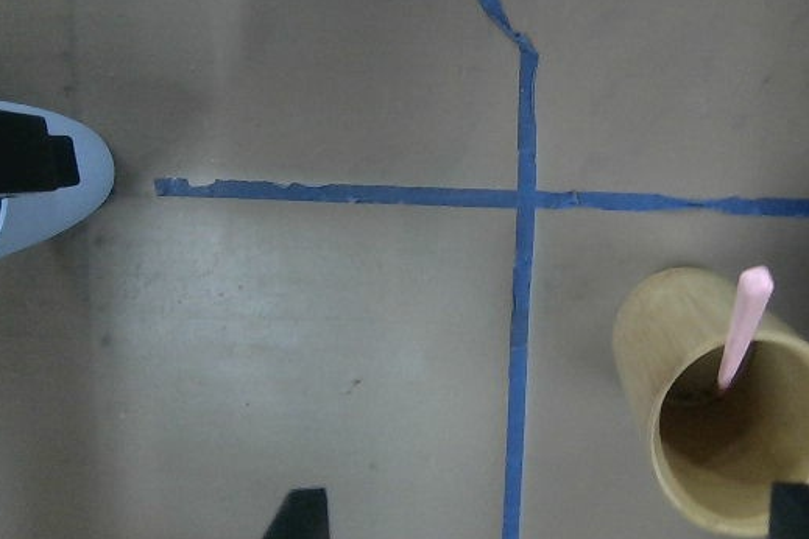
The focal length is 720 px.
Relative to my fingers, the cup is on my right.
